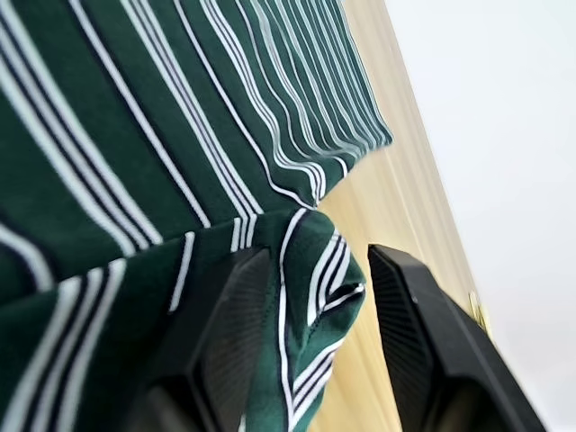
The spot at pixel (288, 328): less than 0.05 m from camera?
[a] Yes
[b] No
b
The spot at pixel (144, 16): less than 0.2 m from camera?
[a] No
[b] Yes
b
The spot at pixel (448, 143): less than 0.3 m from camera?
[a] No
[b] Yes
a
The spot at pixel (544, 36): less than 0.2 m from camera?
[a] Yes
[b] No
b
